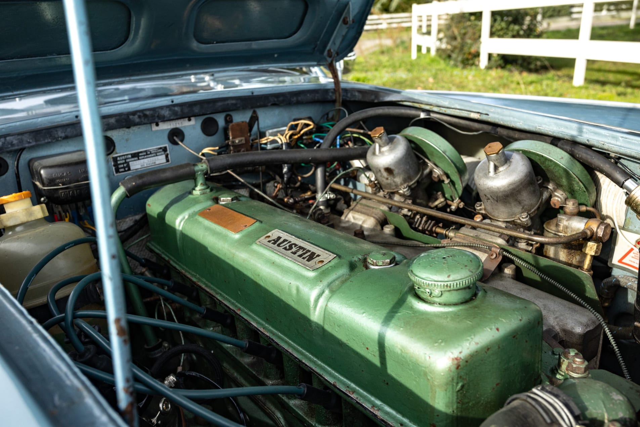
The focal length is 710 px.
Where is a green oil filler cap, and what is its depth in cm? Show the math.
Location: (445, 275)
Endpoints: (410, 277), (482, 273)
Size in the image = √((482 − 410)² + (277 − 273)²) = 72 px
Actual size ≈ 6.4 cm
Depth = focal length × actual size ÷ size in the image = 710 × 6.4 ÷ 72 = 63.1 cm
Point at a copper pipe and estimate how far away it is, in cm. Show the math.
Location: (471, 222)
Endpoints: (331, 186), (588, 237)
Size in the image = √((588 − 331)² + (237 − 186)²) = 262 px
Actual size ≈ 30.0 cm
Depth = focal length × actual size ÷ size in the image = 710 × 30.0 ÷ 262 = 81.3 cm
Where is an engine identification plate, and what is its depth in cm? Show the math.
Location: (296, 249)
Endpoints: (261, 237), (328, 261)
Size in the image = √((328 − 261)² + (261 − 237)²) = 71 px
Actual size ≈ 7.4 cm
Depth = focal length × actual size ÷ size in the image = 710 × 7.4 ÷ 71 = 74.0 cm
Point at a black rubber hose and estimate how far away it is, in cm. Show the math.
Location: (239, 162)
Endpoints: (120, 183), (367, 148)
Size in the image = √((367 − 120)² + (183 − 148)²) = 249 px
Actual size ≈ 30.9 cm
Depth = focal length × actual size ÷ size in the image = 710 × 30.9 ÷ 249 = 88.1 cm
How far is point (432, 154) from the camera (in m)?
0.94
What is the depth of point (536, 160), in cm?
84.8
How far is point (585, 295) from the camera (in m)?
0.79
